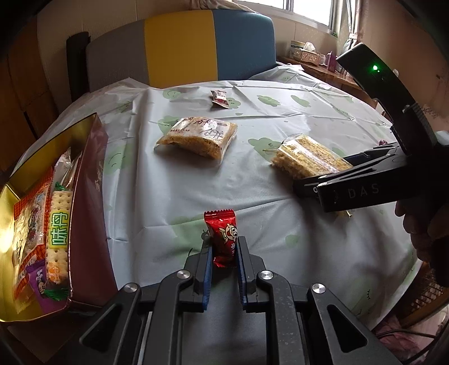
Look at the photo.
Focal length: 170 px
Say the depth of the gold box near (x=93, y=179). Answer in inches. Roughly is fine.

5 inches.

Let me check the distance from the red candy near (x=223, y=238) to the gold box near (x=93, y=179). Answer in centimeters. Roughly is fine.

13 centimeters.

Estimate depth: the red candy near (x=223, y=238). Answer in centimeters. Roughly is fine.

10 centimeters.

